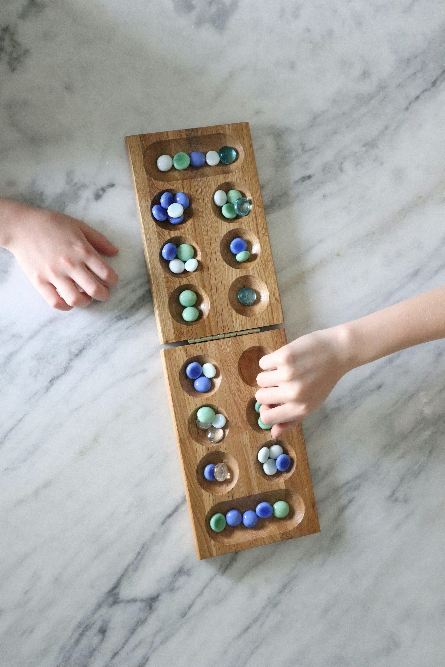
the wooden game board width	12.4 centimeters
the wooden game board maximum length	42.5 centimeters
